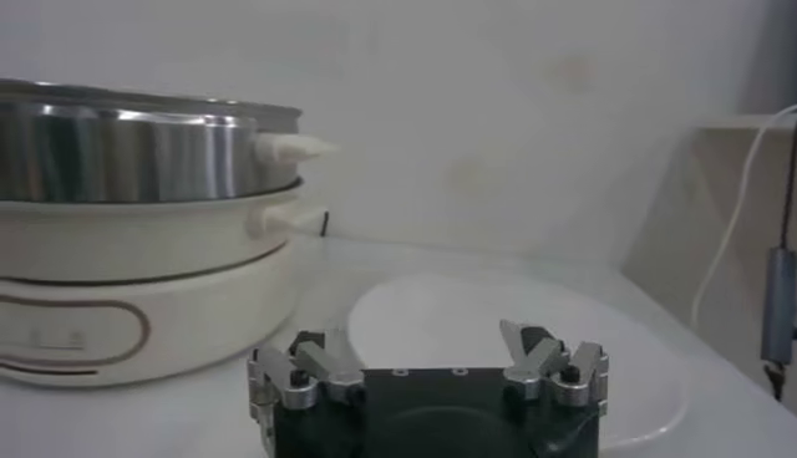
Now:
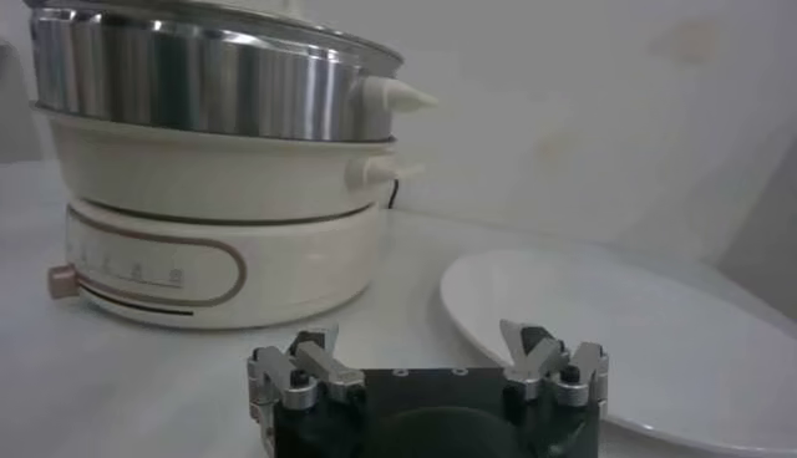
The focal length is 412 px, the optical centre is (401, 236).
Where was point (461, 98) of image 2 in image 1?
[379, 132]
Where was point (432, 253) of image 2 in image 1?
[353, 283]
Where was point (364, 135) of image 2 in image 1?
[267, 185]
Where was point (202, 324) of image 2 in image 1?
[108, 380]
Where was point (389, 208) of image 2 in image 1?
[321, 236]
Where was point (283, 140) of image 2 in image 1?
[180, 202]
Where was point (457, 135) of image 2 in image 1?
[378, 165]
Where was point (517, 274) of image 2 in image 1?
[428, 300]
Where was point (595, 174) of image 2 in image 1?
[506, 198]
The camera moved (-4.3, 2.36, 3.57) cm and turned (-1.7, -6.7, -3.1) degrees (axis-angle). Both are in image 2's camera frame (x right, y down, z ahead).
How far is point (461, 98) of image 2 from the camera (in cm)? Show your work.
In image 1: (379, 132)
Lens distortion: small
Corrected for the turn = (379, 132) rotated by (1.7, 6.7, 3.1) degrees = (433, 119)
Parallax in x = 433 - 461 = -28 px
Pixels from centre = 433 - 401 = 32 px
Depth = (focal length × move right - pixels from centre × move ahead) / parallax = (412 × (-4.3) - 32 × 3.57) / (-28) = (-1771.6 - 114.24) / (-28) = -1885.84 / (-28) = 67.4 cm
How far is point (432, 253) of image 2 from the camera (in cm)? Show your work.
In image 1: (353, 283)
Lens distortion: small
Corrected for the turn = (353, 283) rotated by (1.7, 6.7, 3.1) degrees = (399, 269)
Parallax in x = 399 - 432 = -33 px
Pixels from centre = 399 - 401 = -2 px
Depth = (focal length × move right - pixels from centre × move ahead) / parallax = (412 × (-4.3) - (-2) × 3.57) / (-33) = (-1771.6 - (-7.14)) / (-33) = -1764.46 / (-33) = 53.5 cm
